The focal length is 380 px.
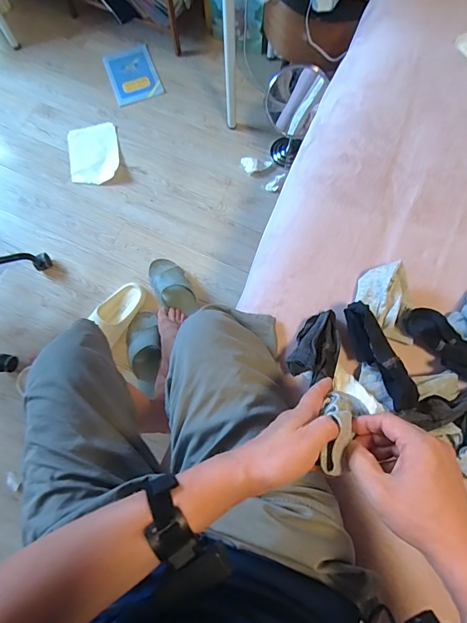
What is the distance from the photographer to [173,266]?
47.20 inches

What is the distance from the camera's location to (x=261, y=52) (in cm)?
142.3

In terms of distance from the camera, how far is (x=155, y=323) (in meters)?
1.176

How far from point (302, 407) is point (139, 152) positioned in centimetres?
124.2

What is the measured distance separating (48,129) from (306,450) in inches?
59.81

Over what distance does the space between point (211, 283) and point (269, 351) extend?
668mm

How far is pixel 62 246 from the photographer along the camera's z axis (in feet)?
4.158

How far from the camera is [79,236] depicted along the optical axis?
1265mm

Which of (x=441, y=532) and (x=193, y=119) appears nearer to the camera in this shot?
(x=441, y=532)

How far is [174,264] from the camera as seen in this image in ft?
3.985

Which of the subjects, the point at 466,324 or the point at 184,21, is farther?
the point at 184,21

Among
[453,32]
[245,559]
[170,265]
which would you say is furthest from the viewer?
[170,265]

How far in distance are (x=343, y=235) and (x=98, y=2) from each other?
143.8 cm

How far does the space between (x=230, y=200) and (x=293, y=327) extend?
81.8 centimetres

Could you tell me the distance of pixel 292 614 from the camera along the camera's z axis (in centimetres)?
37.7

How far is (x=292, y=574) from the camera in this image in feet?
1.434

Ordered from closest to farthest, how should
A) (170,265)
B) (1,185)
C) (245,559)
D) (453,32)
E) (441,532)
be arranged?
(441,532) → (245,559) → (453,32) → (170,265) → (1,185)

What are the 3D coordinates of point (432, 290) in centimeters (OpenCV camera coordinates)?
(32.1, -3.4, 60.6)

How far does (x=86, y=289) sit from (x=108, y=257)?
129mm

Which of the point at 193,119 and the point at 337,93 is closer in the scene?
the point at 337,93

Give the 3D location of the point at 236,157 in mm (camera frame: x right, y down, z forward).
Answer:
(11, -547, 1339)

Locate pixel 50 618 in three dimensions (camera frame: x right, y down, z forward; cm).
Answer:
(-14.1, 23.6, 28.9)

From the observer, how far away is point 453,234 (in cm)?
63.3
